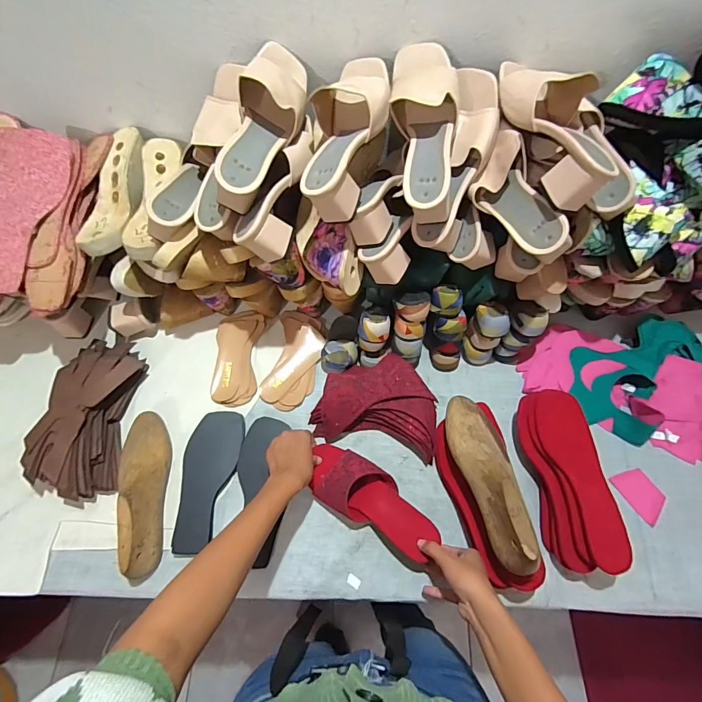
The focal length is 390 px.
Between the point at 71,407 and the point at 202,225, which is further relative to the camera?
the point at 71,407

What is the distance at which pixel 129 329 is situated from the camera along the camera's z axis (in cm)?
71.7

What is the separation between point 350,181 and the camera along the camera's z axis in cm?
47.9

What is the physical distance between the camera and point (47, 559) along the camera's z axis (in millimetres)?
579

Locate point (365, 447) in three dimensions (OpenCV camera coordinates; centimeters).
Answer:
(2.4, 16.0, 64.9)

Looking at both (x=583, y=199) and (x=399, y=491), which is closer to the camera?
(x=583, y=199)

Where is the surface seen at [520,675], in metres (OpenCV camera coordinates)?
(0.165, 0.315, 0.382)

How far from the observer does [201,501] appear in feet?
1.964

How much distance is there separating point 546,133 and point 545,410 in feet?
1.236

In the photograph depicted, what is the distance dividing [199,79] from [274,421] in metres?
0.534

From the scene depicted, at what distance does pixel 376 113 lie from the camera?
48.0cm

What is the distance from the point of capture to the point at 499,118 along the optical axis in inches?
20.30

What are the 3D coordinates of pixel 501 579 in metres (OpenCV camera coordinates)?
(0.200, 0.303, 0.522)

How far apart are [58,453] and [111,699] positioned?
45.6cm

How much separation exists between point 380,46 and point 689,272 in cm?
54.3

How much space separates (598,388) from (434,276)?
339mm

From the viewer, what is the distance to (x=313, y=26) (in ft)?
1.653

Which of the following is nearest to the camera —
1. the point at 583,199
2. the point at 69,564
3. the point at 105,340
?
the point at 583,199

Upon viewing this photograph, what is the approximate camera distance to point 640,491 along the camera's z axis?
0.605 meters

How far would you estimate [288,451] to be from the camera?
54.9 cm

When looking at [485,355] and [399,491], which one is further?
[485,355]

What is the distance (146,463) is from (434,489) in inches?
17.30

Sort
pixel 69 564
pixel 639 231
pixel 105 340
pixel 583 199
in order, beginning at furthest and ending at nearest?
1. pixel 105 340
2. pixel 69 564
3. pixel 639 231
4. pixel 583 199
